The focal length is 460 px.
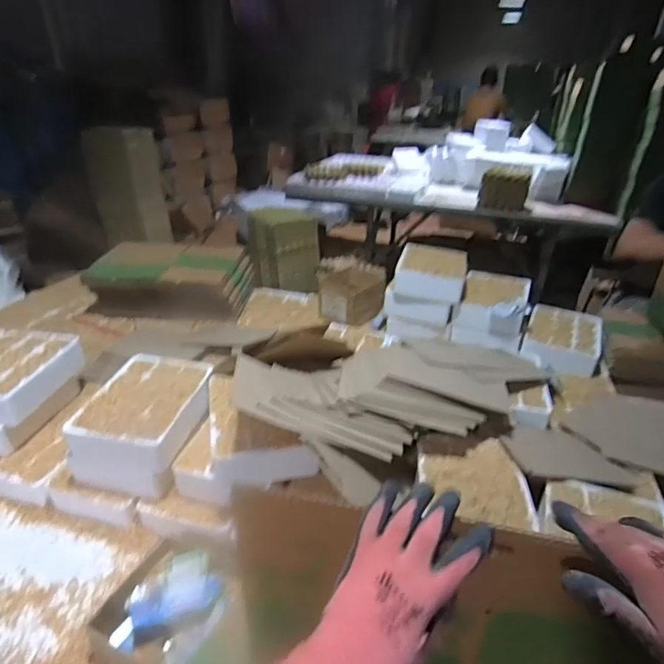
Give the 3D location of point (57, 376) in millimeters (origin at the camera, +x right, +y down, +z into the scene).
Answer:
(-604, 101, 1000)

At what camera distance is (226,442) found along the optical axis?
75.5 centimetres

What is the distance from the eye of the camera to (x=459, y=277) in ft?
4.03

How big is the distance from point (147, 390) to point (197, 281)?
52.4cm

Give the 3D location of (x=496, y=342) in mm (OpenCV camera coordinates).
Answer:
(437, 31, 1218)

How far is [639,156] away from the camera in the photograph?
2.36 meters

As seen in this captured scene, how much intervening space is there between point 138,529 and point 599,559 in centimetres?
77.6

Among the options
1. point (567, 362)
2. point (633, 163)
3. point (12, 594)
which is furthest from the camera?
point (633, 163)

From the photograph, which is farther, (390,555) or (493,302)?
(493,302)

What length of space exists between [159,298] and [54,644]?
91.3 centimetres

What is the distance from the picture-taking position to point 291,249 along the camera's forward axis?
8.028 ft

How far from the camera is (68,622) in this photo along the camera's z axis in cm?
70.0

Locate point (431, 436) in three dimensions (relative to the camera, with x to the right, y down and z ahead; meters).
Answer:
(0.187, 0.199, 0.858)

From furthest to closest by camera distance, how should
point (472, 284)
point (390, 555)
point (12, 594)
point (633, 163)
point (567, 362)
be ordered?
point (633, 163)
point (472, 284)
point (567, 362)
point (12, 594)
point (390, 555)

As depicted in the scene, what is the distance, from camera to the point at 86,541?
828mm

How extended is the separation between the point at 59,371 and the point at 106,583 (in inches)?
18.56

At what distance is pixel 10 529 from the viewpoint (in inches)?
33.38

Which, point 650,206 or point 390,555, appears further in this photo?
point 650,206

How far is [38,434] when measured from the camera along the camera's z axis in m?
0.97

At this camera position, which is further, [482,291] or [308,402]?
[482,291]

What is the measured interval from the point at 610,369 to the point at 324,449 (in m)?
0.92

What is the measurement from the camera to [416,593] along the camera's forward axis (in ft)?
1.08

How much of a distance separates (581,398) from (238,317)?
3.176ft
